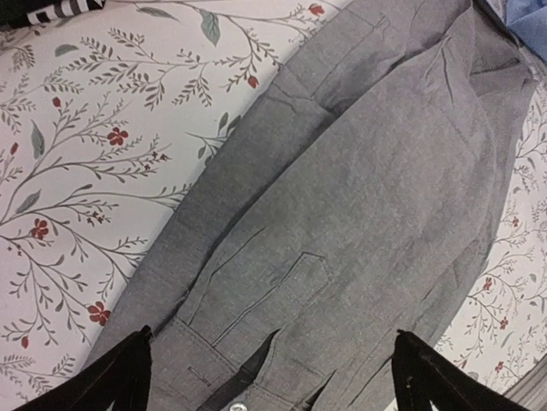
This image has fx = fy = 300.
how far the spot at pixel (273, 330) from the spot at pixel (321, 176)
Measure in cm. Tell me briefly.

The distance from the spot at pixel (273, 330) to the spot at pixel (321, 176) is 11.7cm.

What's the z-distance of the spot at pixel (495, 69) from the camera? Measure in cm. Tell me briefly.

The distance between the lens and the spot at pixel (495, 69) is 27.9cm.

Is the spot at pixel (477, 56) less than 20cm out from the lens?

no

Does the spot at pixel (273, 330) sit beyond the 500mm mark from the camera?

no

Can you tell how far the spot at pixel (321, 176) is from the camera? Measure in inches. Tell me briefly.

The estimated depth of the spot at pixel (321, 176) from the camera is 8.3in.

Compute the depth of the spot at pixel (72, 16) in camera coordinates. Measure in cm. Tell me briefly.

Measured from the camera, the spot at pixel (72, 16) is 17.8cm away.

